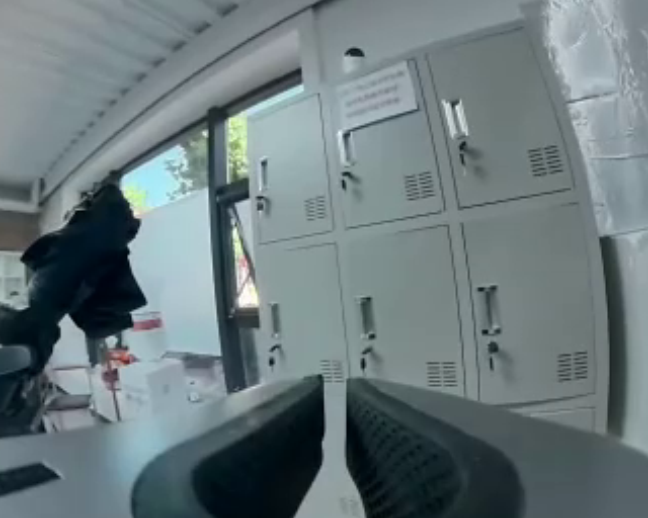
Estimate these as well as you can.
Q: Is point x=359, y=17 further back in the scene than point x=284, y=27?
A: No
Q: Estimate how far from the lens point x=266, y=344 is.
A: 97.4 centimetres
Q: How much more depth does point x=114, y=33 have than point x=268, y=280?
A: 59.5 centimetres
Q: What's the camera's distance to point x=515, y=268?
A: 62.9 centimetres
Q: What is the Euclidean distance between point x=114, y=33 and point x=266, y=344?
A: 232.4 centimetres
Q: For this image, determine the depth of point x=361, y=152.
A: 81.2 centimetres
